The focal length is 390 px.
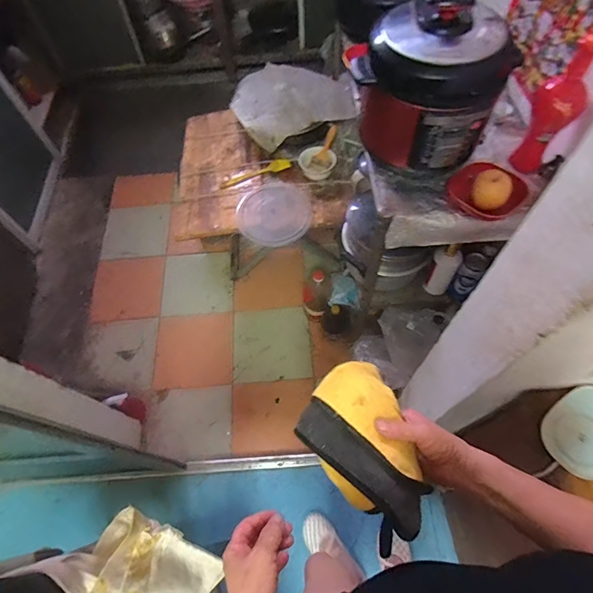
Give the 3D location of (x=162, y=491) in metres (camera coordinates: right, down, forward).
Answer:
(-0.430, 0.625, 1.261)

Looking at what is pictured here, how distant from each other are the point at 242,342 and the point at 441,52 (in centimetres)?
120.1

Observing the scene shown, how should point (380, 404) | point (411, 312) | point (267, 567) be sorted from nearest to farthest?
point (267, 567) → point (380, 404) → point (411, 312)

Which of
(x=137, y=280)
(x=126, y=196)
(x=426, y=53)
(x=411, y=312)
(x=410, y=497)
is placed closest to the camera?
(x=410, y=497)

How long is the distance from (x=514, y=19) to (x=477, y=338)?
896mm

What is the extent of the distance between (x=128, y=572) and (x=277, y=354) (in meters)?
1.172

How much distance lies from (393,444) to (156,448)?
43.99 inches

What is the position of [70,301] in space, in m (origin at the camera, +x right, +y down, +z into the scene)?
(-1.097, 0.024, 1.909)

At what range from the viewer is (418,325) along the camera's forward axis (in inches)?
48.98

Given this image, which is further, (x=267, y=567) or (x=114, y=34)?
(x=114, y=34)

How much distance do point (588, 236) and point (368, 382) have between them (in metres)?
0.292

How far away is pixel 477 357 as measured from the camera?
68.4 centimetres

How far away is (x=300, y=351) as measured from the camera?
1.602m

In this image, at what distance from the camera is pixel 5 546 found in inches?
46.96

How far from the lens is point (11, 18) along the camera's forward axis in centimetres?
201.6

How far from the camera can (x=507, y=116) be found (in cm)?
98.4

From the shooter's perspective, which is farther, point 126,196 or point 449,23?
point 126,196

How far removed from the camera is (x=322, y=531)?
1.169 m

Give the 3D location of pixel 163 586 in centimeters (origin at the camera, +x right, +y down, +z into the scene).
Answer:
(-16.2, 35.3, 47.8)

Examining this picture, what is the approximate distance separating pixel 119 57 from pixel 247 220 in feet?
5.981

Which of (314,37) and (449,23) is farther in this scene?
(314,37)

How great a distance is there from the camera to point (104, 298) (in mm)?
1750

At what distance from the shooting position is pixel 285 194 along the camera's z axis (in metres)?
1.288
